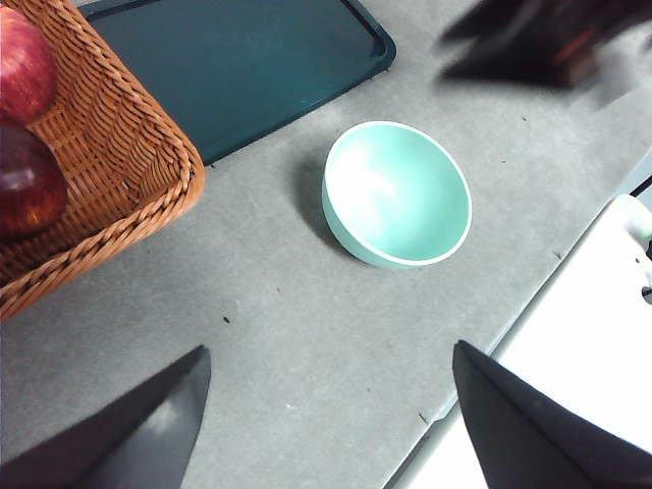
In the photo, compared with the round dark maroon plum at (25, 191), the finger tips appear lower.
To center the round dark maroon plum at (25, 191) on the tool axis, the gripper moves 165 millimetres to the left and 11 millimetres up.
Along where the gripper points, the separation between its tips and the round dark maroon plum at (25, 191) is 137 millimetres.
